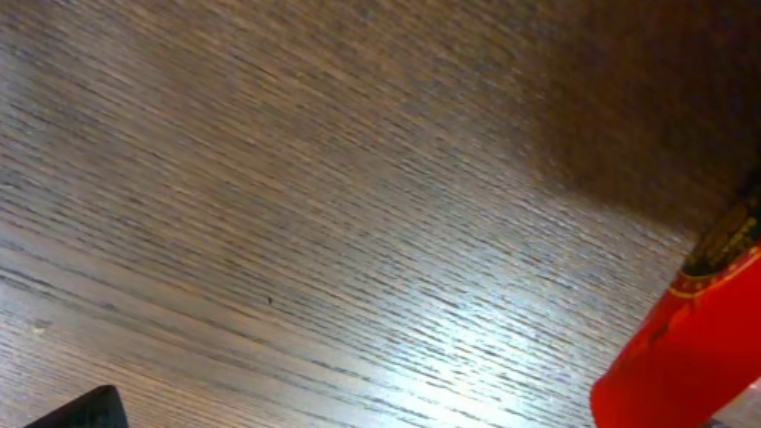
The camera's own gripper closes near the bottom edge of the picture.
Question: in gripper frame, up/down to the red packet located at [757, 316]? Answer in centimetres. Roughly is fine.
Answer: 3 centimeters up

Question: Left of the end effector or right of it, where's the red packet located at [757, 316]?
Answer: Right

